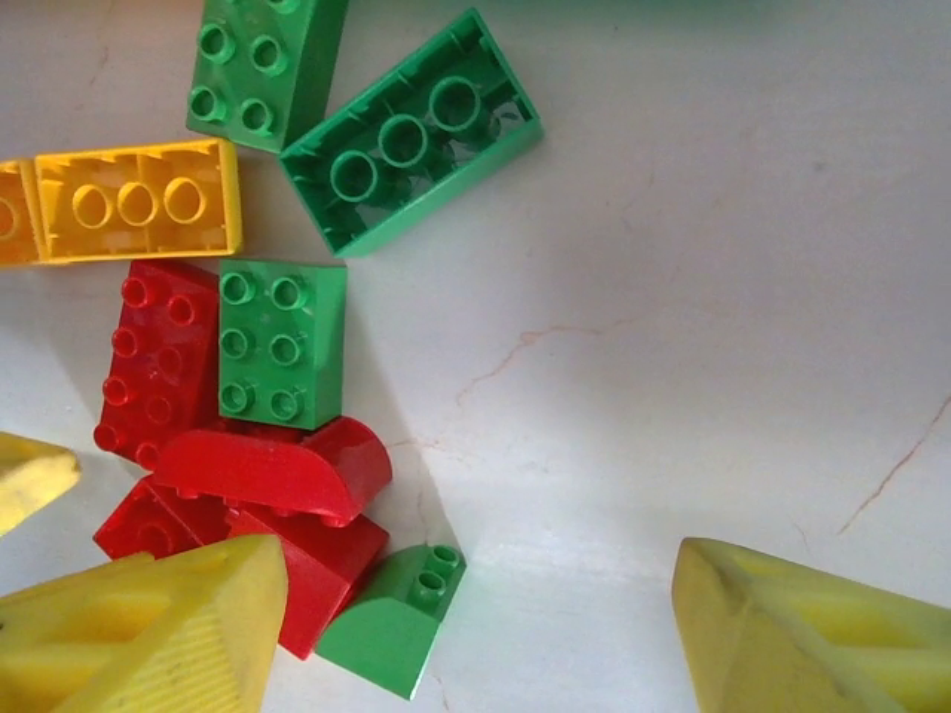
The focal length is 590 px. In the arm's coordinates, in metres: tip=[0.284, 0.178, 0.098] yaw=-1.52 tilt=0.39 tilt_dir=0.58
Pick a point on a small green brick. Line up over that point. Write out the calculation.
Small green brick: pixel (381, 639)
Spot straight below the gripper: (536, 431)
Gap right in the picture ≈ -0.039 m
Gap up in the picture ≈ -0.054 m
Picture right, in the arm's axes = (cos(yaw), sin(yaw)) = (cos(-1.52), sin(-1.52)) = (0.051, -0.999)
Picture up, in the arm's axes = (-sin(yaw), cos(yaw)) = (0.999, 0.051)
Move = gap right × picture right + gap up × picture up = -0.039 × (0.051, -0.999) + (-0.054) × (0.999, 0.051) = (-0.056, 0.036) m
Goal = tip + move = (0.284, 0.178) + (-0.056, 0.036) = (0.228, 0.214) m
Length of the move = √((-0.056)² + 0.036²) = 0.067 m
Lined up to begin with (within 0.02 m)? 0.067 ≥ 0.02, so no
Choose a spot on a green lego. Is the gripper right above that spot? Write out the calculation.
Green lego: pixel (450, 115)
Spot straight below the gripper: (536, 431)
Gap right in the picture ≈ -0.022 m
Gap up in the picture ≈ 0.087 m
Picture right, in the arm's axes = (cos(yaw), sin(yaw)) = (cos(-1.52), sin(-1.52)) = (0.051, -0.999)
Picture up, in the arm's axes = (-sin(yaw), cos(yaw)) = (0.999, 0.051)
Move = gap right × picture right + gap up × picture up = -0.022 × (0.051, -0.999) + 0.087 × (0.999, 0.051) = (0.086, 0.026) m
Goal = tip + move = (0.284, 0.178) + (0.086, 0.026) = (0.370, 0.204) m
Length of the move = √(0.086² + 0.026²) = 0.090 m
Lined up (within 0.02 m)? 0.090 ≥ 0.02, so no
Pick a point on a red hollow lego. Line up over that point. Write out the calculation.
Red hollow lego: pixel (329, 474)
Spot straight below the gripper: (536, 431)
Gap right in the picture ≈ -0.052 m
Gap up in the picture ≈ -0.007 m
Picture right, in the arm's axes = (cos(yaw), sin(yaw)) = (cos(-1.52), sin(-1.52)) = (0.051, -0.999)
Picture up, in the arm's axes = (-sin(yaw), cos(yaw)) = (0.999, 0.051)
Move = gap right × picture right + gap up × picture up = -0.052 × (0.051, -0.999) + (-0.007) × (0.999, 0.051) = (-0.010, 0.052) m
Goal = tip + move = (0.284, 0.178) + (-0.010, 0.052) = (0.274, 0.230) m
Length of the move = √((-0.010)² + 0.052²) = 0.053 m
Lined up to begin with (within 0.02 m)? 0.053 ≥ 0.02, so no
